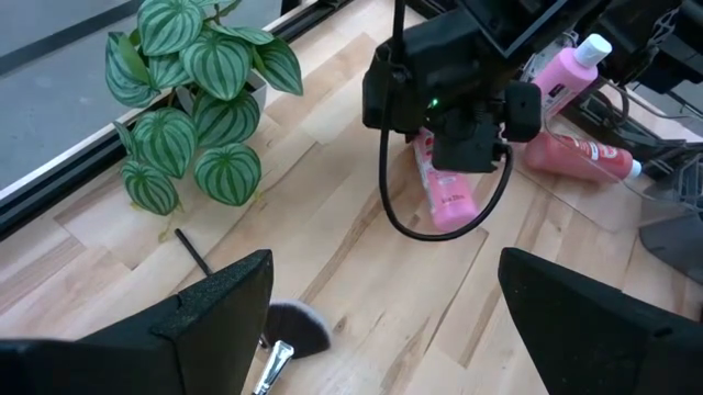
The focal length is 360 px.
Which edge of the image, right or left, is the gripper closer to than the red bottle at [565, 155] is? Left
Are both of these false from the camera's view: 'the red bottle at [565, 155] is left of the gripper' and 'the gripper is right of the red bottle at [565, 155]'? Yes
Moving the pink bottle at [567, 76] which way, right or left, would make it less off-centre in the picture? Left
